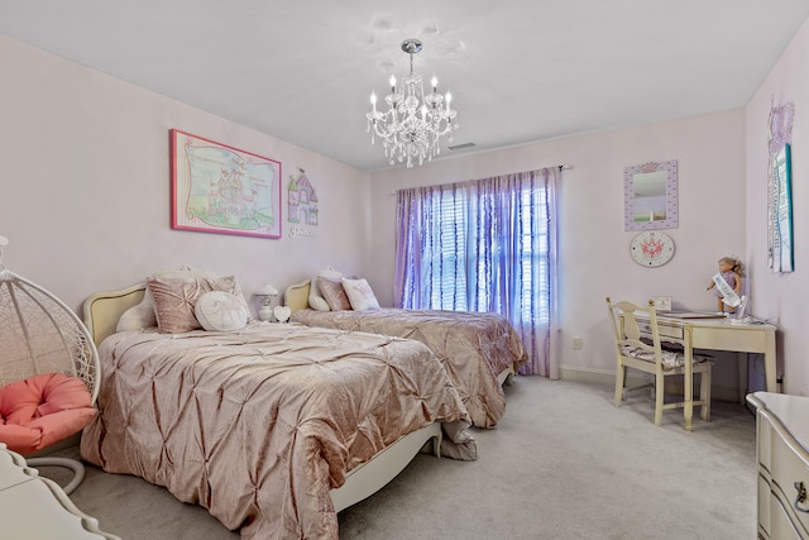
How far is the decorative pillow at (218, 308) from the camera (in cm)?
264.6
